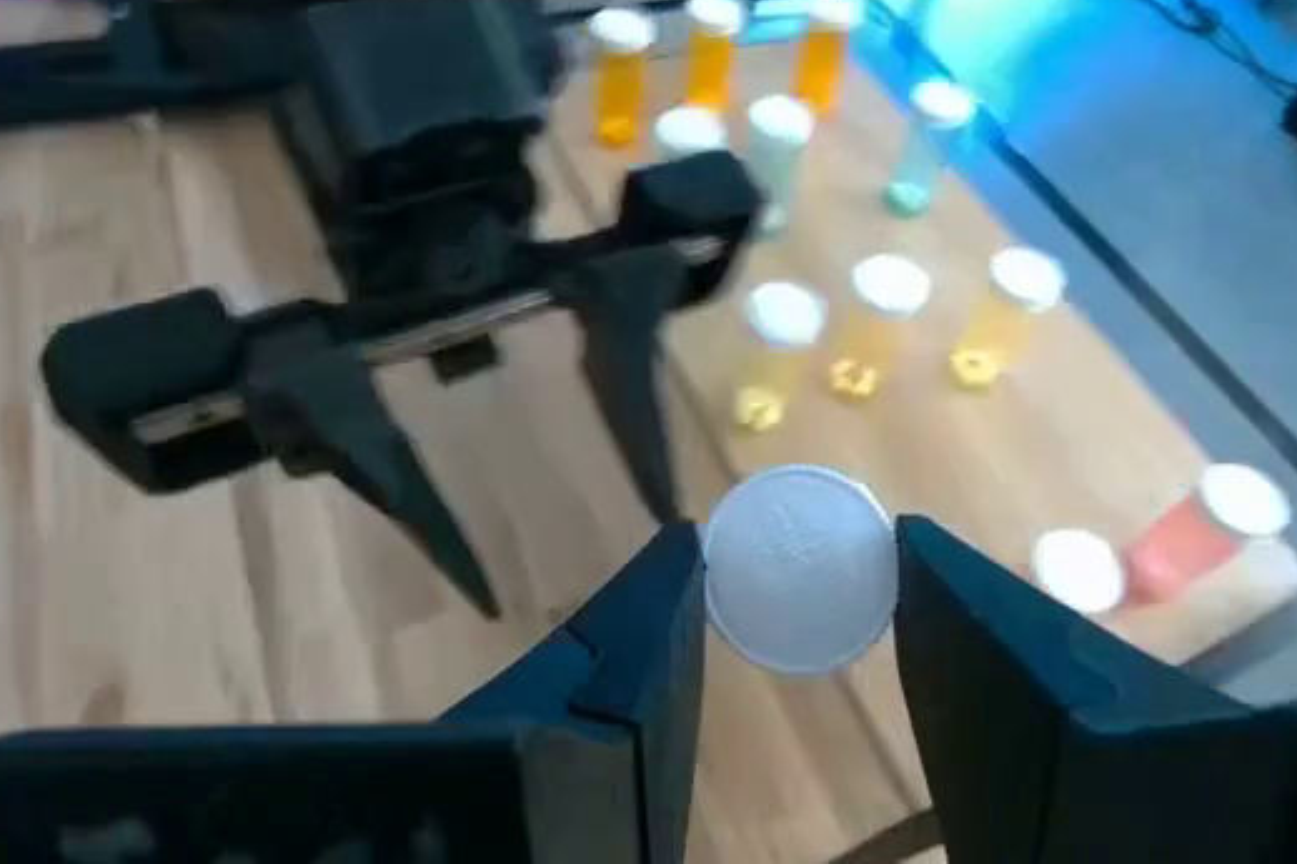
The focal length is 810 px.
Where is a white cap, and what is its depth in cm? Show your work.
Pixel: (792, 564)
Edge pixels: (799, 464), (799, 674)
Span in pixels = 674 - 464 = 210 px
Real span ~ 2.6 cm
Distance = focal length * real span / span in pixels = 810 * 2.6 / 210 = 10.0 cm
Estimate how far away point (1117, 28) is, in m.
2.69
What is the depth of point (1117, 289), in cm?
193.8
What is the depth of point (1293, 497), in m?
1.63
